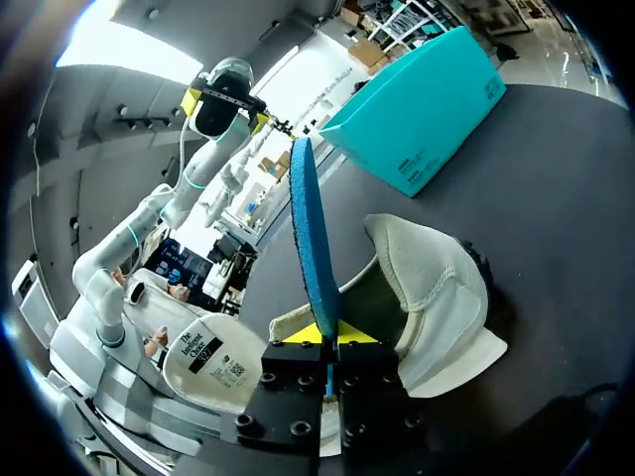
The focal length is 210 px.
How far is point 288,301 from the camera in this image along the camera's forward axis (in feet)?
1.361

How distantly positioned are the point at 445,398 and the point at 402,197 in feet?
0.875

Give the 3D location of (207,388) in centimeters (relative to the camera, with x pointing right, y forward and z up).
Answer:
(-9.1, 10.6, -10.6)

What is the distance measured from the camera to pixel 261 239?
1261 mm

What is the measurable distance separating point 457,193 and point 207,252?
5.900 m

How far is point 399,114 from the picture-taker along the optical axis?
0.210m

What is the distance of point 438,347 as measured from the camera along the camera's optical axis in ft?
0.278

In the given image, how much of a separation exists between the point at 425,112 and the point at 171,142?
423.4 cm

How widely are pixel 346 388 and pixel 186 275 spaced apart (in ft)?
9.493

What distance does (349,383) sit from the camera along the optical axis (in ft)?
0.208

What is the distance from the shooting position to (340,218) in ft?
1.424

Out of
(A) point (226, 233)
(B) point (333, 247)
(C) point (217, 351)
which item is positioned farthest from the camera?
(A) point (226, 233)

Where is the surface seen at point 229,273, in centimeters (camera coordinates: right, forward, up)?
(-99.7, 186.4, -28.4)

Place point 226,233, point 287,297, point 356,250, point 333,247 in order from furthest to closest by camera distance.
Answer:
1. point 226,233
2. point 287,297
3. point 333,247
4. point 356,250

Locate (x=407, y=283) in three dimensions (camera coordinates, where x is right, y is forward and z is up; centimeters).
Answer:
(3.1, 8.1, -1.6)

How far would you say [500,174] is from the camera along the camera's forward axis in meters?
0.163

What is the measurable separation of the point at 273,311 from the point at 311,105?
3.833 metres

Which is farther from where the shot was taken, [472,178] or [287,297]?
[287,297]

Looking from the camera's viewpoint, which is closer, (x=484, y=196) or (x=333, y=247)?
(x=484, y=196)

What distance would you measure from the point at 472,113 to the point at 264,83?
4793 mm

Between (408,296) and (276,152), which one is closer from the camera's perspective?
(408,296)

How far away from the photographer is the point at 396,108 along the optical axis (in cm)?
20.6

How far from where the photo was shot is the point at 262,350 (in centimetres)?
13.1
